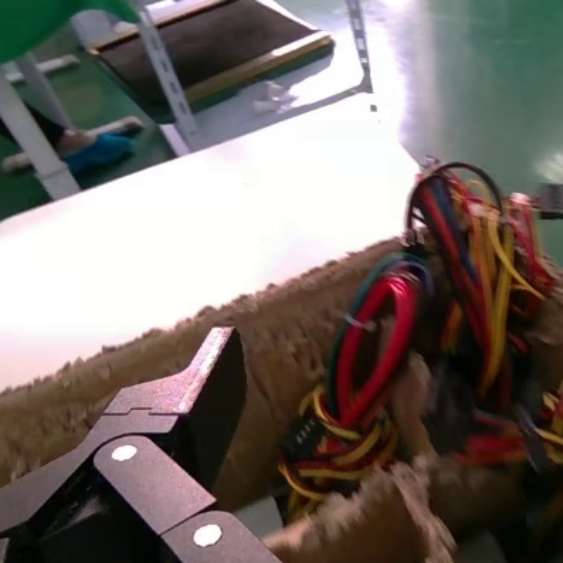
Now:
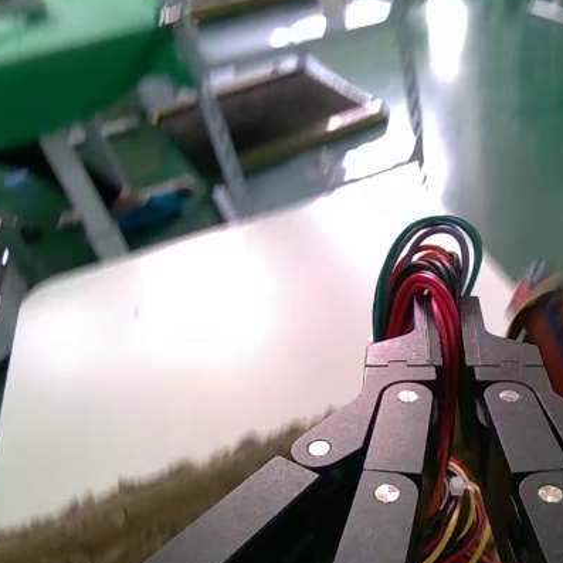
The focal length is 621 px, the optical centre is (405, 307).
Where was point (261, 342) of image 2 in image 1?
[219, 269]
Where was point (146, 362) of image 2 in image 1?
[110, 293]
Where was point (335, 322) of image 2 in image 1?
[289, 247]
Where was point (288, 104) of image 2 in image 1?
[231, 33]
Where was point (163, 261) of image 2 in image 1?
[118, 196]
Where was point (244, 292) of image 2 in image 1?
[200, 223]
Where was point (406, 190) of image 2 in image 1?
[358, 120]
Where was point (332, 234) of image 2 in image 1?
[282, 163]
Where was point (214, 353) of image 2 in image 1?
[175, 281]
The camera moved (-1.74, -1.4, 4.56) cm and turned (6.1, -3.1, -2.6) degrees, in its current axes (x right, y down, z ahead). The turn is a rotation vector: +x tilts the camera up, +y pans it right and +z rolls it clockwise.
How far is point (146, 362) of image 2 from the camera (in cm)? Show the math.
In image 1: (110, 293)
Lens distortion: small
Without the rotation = (110, 293) rotated by (-6.1, 3.1, 2.6) degrees = (149, 346)
Shift in y = 346 − 362 = -16 px
Pixels from centre = 346 − 307 = 39 px
Depth = (focal length × move down − pixels from centre × move ahead) / shift = (621 × (-1.4) − 39 × 4.56) / (-16) = (-869.4 − 177.84) / (-16) = -1047.24 / (-16) = 65.5 cm
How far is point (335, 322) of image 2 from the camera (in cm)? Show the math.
In image 1: (289, 247)
Lens distortion: small
Without the rotation = (289, 247) rotated by (-6.1, 3.1, 2.6) degrees = (325, 309)
Shift in y = 309 − 322 = -13 px
Pixels from centre = 309 − 307 = 2 px
Depth = (focal length × move down − pixels from centre × move ahead) / shift = (621 × (-1.4) − 2 × 4.56) / (-13) = (-869.4 − 9.12) / (-13) = -878.52 / (-13) = 67.6 cm
